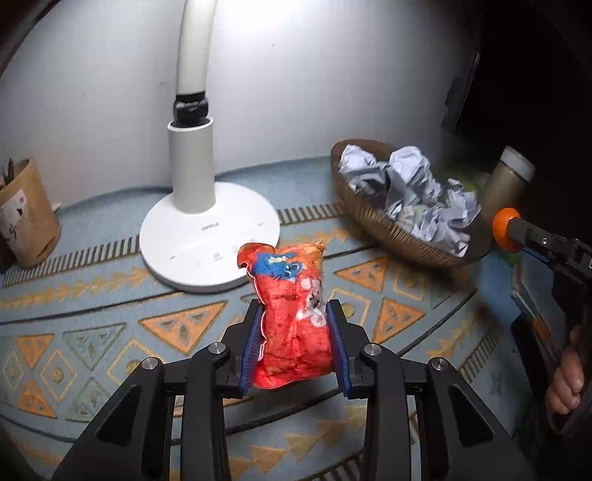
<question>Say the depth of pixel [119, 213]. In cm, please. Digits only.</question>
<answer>24.0</answer>
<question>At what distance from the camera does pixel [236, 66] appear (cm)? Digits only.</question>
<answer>20.2</answer>
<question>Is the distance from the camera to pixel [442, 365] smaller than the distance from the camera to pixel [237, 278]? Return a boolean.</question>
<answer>True</answer>
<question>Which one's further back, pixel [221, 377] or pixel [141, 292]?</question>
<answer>pixel [141, 292]</answer>
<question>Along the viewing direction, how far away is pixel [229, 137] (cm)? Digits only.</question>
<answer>27.2</answer>
